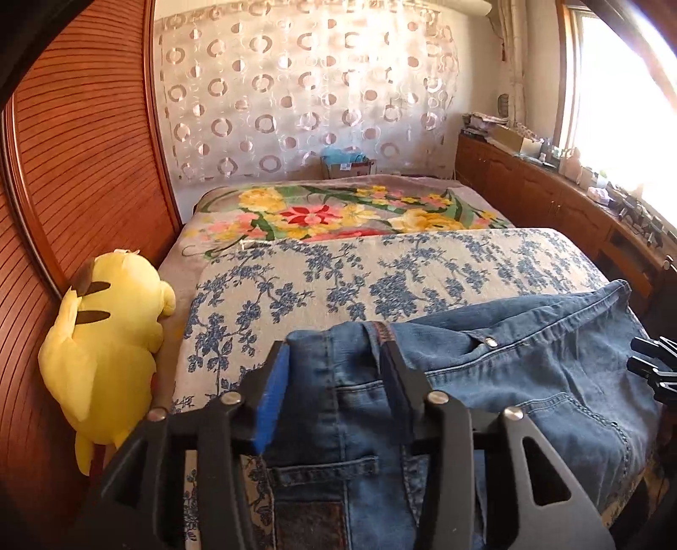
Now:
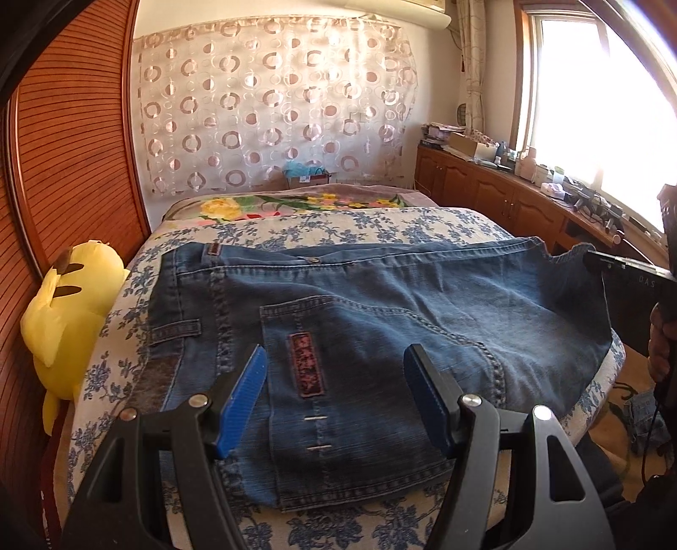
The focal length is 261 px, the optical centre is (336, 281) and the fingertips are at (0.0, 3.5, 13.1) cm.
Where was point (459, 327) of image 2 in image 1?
[595, 403]
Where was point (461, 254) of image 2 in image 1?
[588, 314]
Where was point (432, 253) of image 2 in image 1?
[572, 317]
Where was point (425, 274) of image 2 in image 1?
[568, 343]
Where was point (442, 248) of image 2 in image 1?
[576, 308]
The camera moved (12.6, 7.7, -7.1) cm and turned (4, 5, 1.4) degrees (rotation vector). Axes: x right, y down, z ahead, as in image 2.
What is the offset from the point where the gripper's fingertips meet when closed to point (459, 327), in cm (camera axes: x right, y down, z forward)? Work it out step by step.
Match in image 1: (595, 403)
Lens distortion: too large to triangulate
Depth ≈ 21.3 cm
Right of the camera ≈ 11.0 cm
Down from the camera ≈ 4.1 cm
From the fingertips = (right, down, depth) − fingertips = (11.0, 4.1, 21.3) − (0.0, 3.5, 13.1) = (11.0, 0.6, 8.2) cm
Would the fingertips close on that exact spot? no
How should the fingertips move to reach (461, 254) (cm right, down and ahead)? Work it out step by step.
Match in image 1: (588, 314)
Lens distortion: too large to triangulate
Depth ≈ 28.8 cm
Right of the camera ≈ 15.1 cm
Down from the camera ≈ -3.2 cm
From the fingertips = (right, down, depth) − fingertips = (15.1, -3.2, 28.8) − (0.0, 3.5, 13.1) = (15.1, -6.7, 15.7) cm
Would the fingertips close on that exact spot? no
